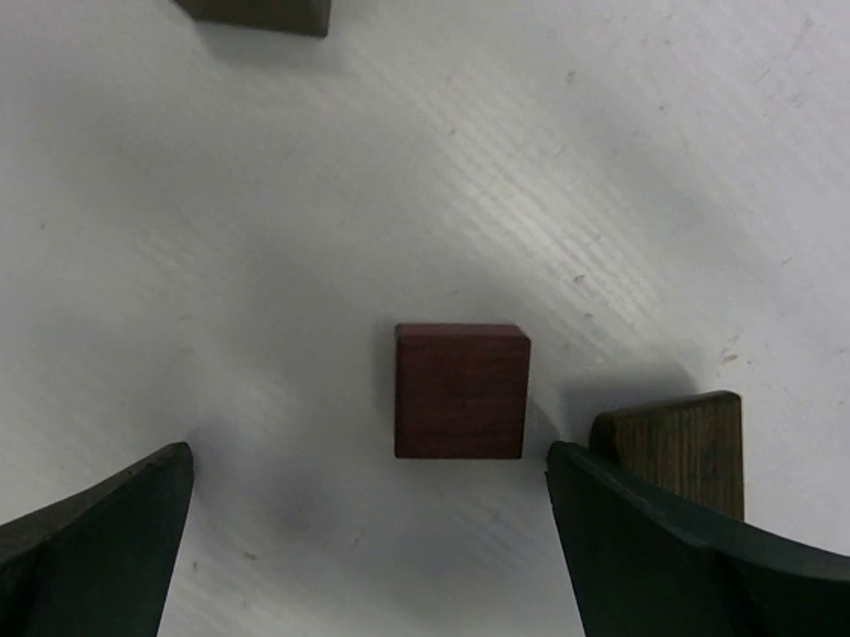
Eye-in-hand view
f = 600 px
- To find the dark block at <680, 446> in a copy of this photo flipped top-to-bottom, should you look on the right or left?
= right
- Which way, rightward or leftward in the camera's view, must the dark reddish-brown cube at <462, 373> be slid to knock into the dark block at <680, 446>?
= rightward
